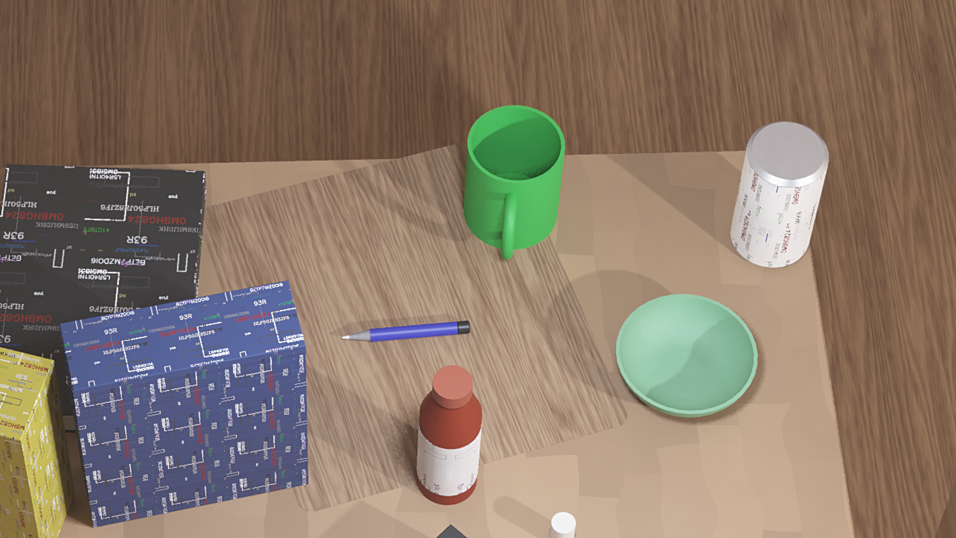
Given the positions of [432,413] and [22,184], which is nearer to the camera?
[432,413]

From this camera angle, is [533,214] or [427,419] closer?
[427,419]

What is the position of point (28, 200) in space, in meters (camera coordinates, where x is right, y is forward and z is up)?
(-0.369, 2.294, 0.056)

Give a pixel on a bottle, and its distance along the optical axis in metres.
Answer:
(449, 438), 2.096 metres

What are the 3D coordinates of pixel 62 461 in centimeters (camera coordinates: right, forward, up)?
(-31.4, 210.8, -14.5)

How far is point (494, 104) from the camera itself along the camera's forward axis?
141.28 inches

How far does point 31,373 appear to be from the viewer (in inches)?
78.93

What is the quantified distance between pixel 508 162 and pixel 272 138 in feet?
4.05

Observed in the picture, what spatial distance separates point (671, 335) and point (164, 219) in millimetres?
424

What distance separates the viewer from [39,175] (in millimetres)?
2308

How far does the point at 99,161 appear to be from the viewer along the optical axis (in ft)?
11.53

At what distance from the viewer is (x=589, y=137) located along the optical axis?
3566 millimetres

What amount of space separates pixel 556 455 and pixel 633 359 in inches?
4.17

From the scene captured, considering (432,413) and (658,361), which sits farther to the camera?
(658,361)

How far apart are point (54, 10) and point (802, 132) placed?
1.64 metres

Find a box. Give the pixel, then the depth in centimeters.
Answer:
[189, 402], 204.1 centimeters

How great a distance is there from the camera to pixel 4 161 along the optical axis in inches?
138.06

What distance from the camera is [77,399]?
2.00 m

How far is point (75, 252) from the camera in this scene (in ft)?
7.43
